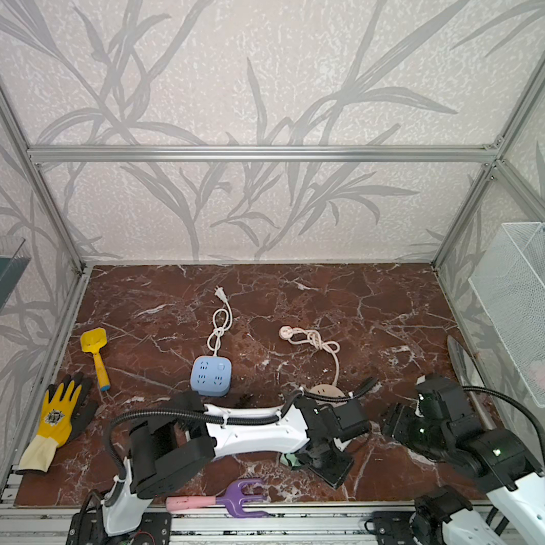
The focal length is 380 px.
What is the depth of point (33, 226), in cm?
103.5
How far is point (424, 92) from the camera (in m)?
0.884
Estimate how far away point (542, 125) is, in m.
0.859
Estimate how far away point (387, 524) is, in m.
0.759
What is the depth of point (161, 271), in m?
1.227
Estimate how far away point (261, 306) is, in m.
1.139
